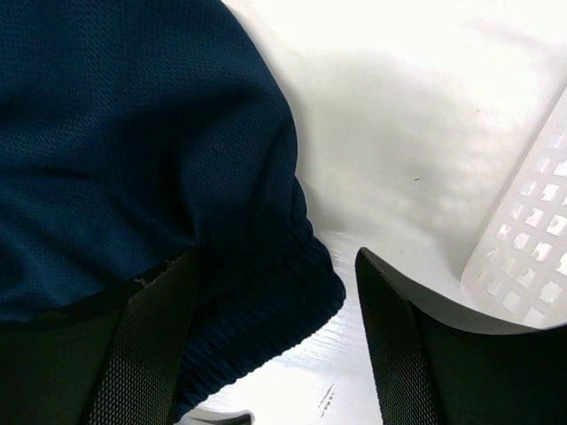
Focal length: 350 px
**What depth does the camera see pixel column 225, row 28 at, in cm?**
About 12.9 cm

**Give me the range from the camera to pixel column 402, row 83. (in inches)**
About 6.0 in

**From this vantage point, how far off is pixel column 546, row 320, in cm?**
About 11.3 cm

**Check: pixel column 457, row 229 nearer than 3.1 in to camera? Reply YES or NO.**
NO

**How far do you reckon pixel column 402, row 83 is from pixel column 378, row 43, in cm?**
About 2.0 cm

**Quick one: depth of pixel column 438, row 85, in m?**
About 0.154 m

